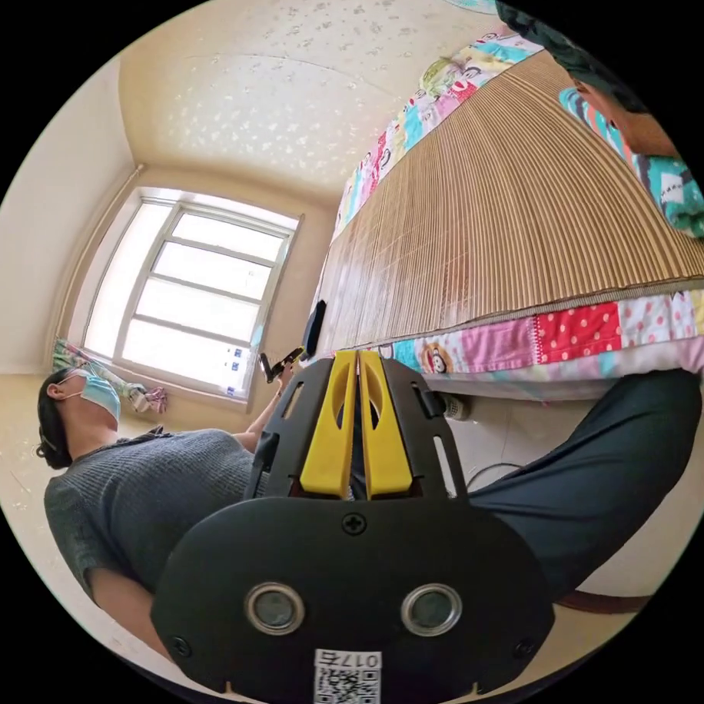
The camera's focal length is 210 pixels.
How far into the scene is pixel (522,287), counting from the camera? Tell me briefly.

Roughly 18.9 cm.

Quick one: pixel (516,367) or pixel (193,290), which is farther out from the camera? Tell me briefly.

Looks like pixel (193,290).

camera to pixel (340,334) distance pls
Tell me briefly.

69.1 cm.

